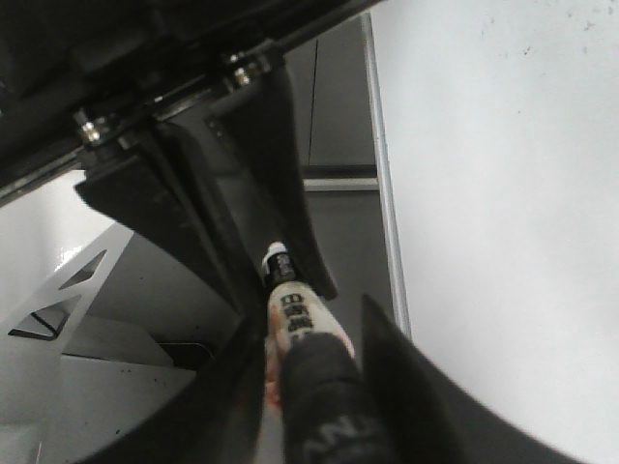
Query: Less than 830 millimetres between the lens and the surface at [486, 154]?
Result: Yes.
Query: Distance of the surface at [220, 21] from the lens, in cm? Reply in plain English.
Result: The estimated depth of the surface at [220, 21] from the camera is 10.7 centimetres.
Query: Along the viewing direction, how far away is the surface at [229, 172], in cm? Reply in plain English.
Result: In this image, the depth of the surface at [229, 172] is roughly 14.2 centimetres.
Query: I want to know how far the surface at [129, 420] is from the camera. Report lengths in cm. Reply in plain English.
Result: From where the picture was taken, the surface at [129, 420] is about 63.6 centimetres away.
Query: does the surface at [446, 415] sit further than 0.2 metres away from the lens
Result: No.
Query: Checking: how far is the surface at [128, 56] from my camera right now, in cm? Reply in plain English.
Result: From the lens, the surface at [128, 56] is about 10.2 centimetres away.
